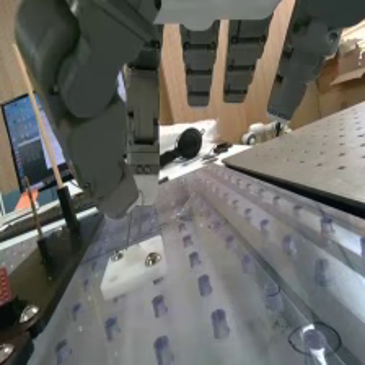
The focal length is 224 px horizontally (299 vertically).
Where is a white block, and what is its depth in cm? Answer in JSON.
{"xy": [131, 273], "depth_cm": 13.4}
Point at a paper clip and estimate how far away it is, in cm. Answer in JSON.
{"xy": [129, 227], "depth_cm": 23.2}
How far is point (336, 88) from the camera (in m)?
3.064
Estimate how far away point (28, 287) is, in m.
0.163
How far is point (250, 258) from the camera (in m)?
0.121
